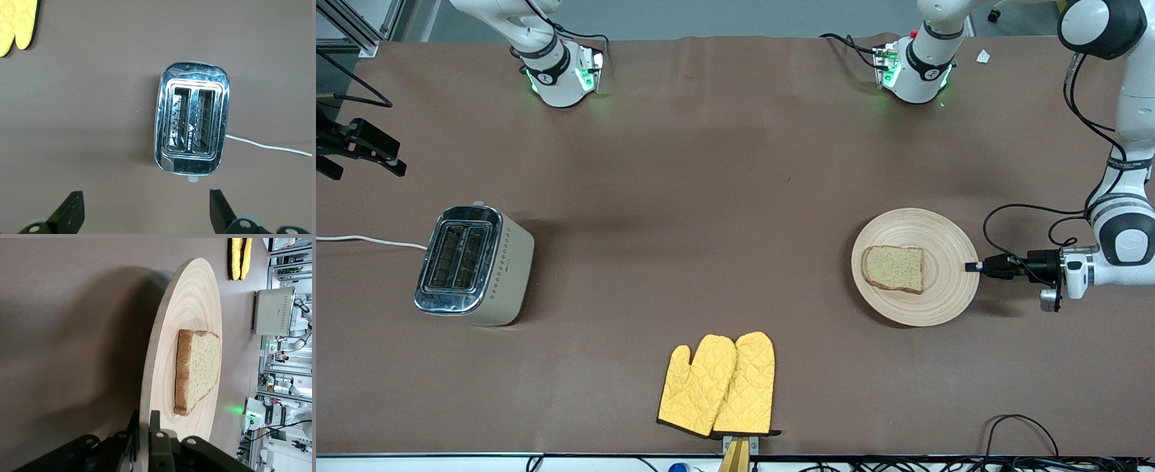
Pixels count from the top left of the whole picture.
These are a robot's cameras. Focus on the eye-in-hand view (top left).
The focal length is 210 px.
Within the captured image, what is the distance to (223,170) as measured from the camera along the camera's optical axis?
651 mm

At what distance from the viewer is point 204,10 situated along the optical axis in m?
0.619

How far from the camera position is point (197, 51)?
2.058ft

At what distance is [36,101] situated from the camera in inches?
25.52

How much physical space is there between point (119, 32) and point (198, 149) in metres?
0.410

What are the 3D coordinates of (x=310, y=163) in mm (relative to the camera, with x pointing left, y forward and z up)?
(-476, 641, -144)

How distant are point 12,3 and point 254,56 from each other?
2.379 feet

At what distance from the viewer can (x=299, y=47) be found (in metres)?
0.618

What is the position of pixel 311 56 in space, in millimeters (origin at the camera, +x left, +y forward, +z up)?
(-462, 618, 182)

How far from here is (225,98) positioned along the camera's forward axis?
463mm

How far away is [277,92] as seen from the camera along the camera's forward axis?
2.063ft

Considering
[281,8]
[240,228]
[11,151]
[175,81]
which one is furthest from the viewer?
[11,151]

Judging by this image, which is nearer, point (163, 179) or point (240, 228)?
point (240, 228)

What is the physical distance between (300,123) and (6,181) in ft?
3.026

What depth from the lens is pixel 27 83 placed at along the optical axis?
2.118ft

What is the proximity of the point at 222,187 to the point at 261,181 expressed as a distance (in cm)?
12.3

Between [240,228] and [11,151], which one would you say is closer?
[240,228]

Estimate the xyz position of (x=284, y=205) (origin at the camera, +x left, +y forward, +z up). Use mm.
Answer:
(-402, 654, -277)

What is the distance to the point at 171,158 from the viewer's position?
0.470 meters

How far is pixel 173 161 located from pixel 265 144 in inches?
13.41

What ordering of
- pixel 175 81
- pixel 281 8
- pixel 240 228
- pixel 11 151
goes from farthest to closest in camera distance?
pixel 11 151 → pixel 281 8 → pixel 175 81 → pixel 240 228

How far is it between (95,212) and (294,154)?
0.640 meters

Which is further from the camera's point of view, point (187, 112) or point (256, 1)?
point (256, 1)
